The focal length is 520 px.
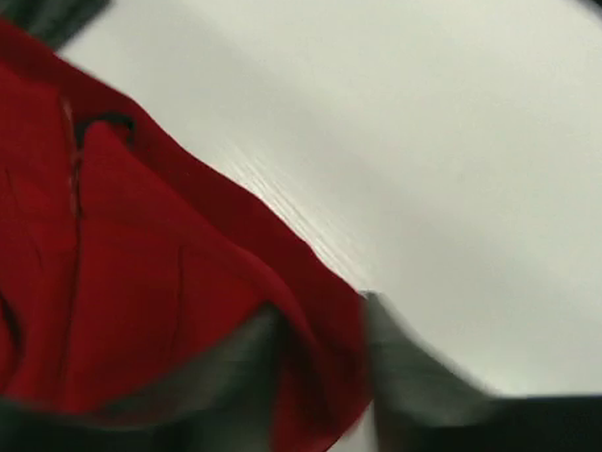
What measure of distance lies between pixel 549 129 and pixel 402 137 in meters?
0.132

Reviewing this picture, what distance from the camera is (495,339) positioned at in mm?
409

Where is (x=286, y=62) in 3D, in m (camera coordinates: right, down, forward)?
(-0.013, -0.160, 0.517)

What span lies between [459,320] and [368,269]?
0.087 metres

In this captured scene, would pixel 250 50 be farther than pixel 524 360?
Yes

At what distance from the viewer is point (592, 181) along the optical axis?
0.432 m

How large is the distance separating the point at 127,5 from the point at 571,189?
483mm

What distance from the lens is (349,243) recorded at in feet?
1.487

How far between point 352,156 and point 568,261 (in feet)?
0.680

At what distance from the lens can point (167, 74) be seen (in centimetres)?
53.6

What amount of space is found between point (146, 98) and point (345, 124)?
0.202m

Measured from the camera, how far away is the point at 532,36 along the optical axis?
1.580ft

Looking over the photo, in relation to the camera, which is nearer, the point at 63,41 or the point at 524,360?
the point at 524,360

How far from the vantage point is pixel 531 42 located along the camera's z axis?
0.480 m

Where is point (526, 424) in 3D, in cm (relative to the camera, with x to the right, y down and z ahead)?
(1.4, 1.3, 3.1)

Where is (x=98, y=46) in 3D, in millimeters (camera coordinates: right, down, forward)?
(-210, -186, 561)

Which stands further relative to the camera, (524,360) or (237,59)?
(237,59)

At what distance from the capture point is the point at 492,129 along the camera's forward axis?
461 mm

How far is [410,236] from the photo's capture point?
1.463 ft

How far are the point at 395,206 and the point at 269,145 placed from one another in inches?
5.20

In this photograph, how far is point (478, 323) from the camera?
41.5cm
